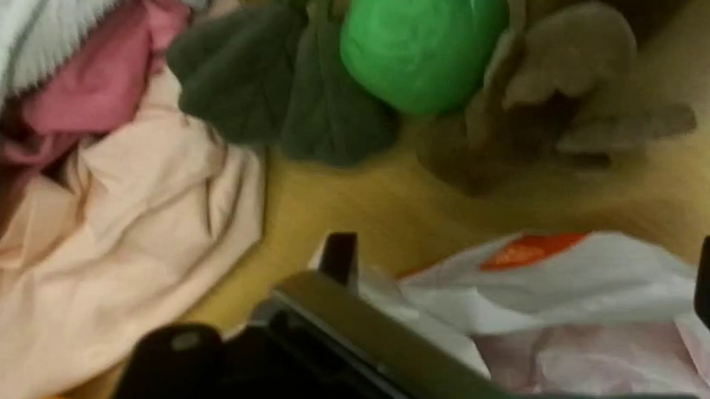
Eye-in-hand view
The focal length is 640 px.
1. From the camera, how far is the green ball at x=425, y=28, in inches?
10.6
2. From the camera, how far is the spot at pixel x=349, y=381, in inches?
3.7
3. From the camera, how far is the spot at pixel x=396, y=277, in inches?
13.6
